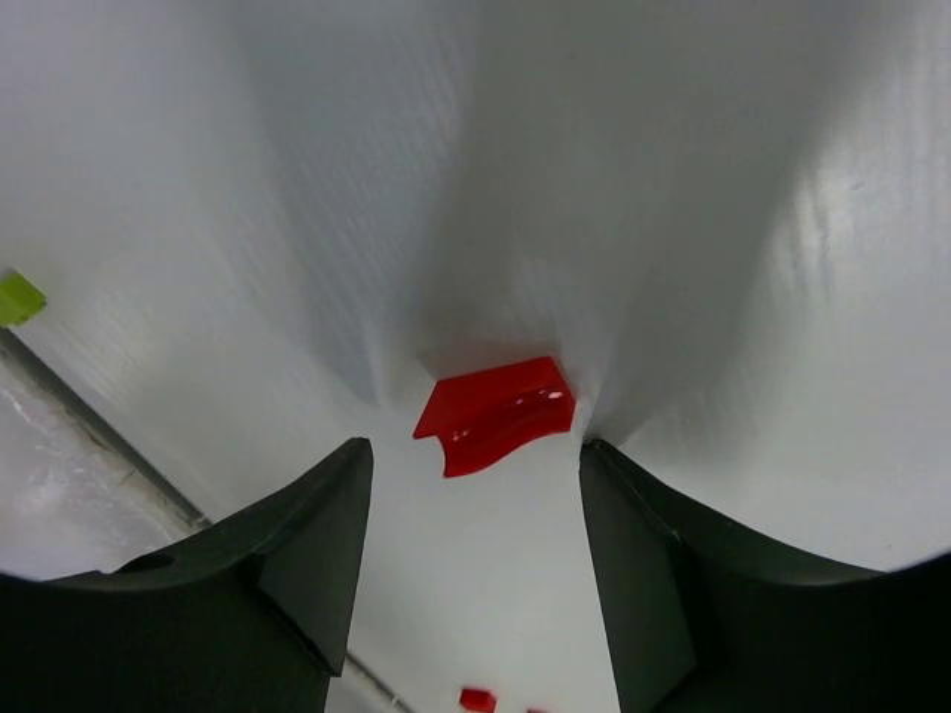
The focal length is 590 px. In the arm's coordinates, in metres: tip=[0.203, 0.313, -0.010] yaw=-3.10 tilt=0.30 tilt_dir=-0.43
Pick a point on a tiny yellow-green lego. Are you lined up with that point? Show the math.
Tiny yellow-green lego: pixel (21, 300)
Spot straight below the gripper: (475, 448)
Gap right in the image ≈ -0.134 m
Gap up in the image ≈ 0.019 m
Image right, in the arm's axes = (cos(yaw), sin(yaw)) = (cos(-3.10), sin(-3.10)) = (-0.999, -0.042)
Image up, in the arm's axes = (-sin(yaw), cos(yaw)) = (0.042, -0.999)
Move = gap right · image right + gap up · image up = -0.134 · (-0.999, -0.042) + 0.019 · (0.042, -0.999) = (0.135, -0.013) m
Target = tip + move = (0.203, 0.313) + (0.135, -0.013) = (0.338, 0.300) m
Length of the move = √(0.135² + (-0.013)²) = 0.136 m
Lined up (within 0.02 m)? 0.136 ≥ 0.02, so no
